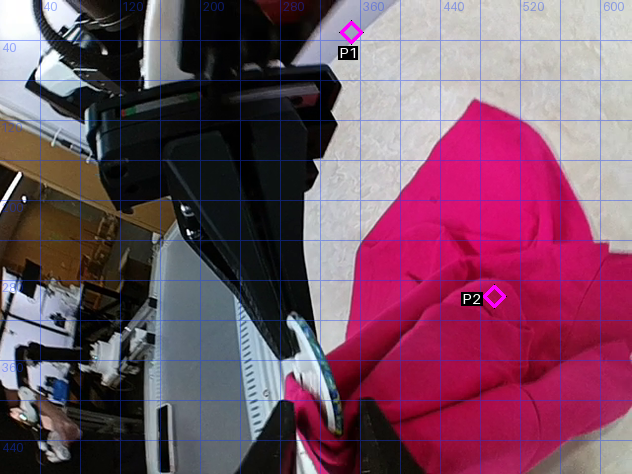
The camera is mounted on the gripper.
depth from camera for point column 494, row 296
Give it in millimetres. That's 150 millimeters.
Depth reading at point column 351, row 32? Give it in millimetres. Looks like 646 millimeters.
